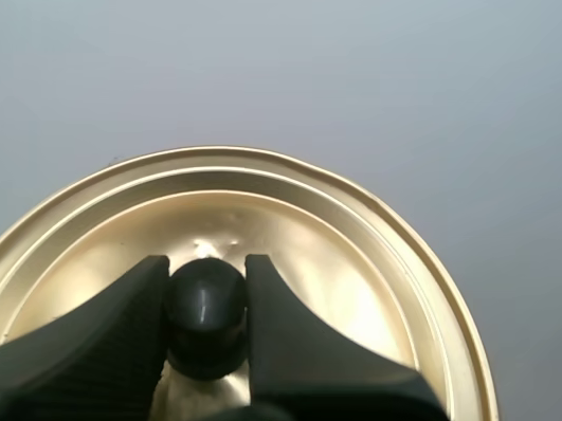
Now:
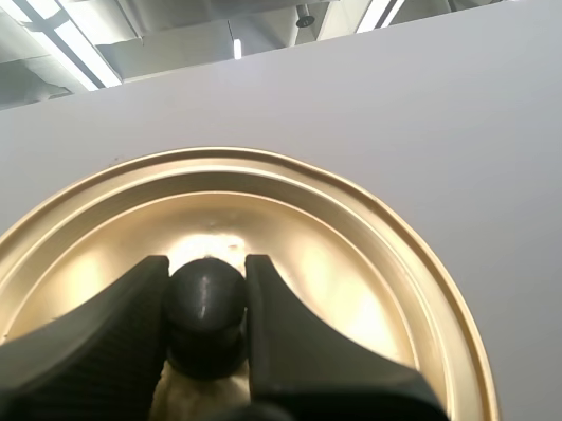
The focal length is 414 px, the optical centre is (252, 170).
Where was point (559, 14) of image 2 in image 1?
out of view
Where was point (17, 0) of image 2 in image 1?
out of view
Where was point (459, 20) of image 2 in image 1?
out of view
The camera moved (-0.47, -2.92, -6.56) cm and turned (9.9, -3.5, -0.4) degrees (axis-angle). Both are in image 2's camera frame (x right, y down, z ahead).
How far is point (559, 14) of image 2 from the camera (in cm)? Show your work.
Same point in image 1: out of view, so can't triangulate
Depth ≈ 45.7 cm
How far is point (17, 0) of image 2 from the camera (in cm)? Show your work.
Same point in image 1: out of view, so can't triangulate
Depth ≈ 188.8 cm
